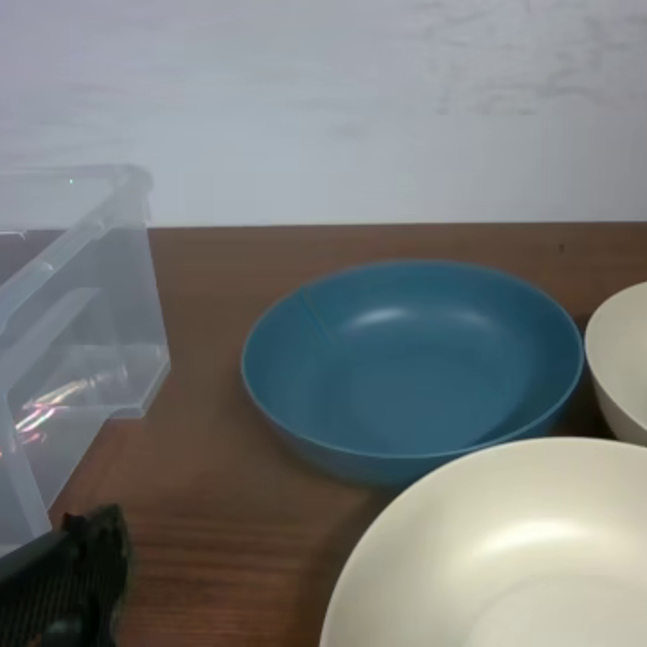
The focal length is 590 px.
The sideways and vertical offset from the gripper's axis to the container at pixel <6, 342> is 0.180 m left and 0.044 m down.
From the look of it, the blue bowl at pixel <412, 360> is 0.410 m from the camera.
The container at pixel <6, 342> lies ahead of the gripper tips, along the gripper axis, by 0.156 m.
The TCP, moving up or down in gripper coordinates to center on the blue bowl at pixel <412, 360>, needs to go 0.124 m down.
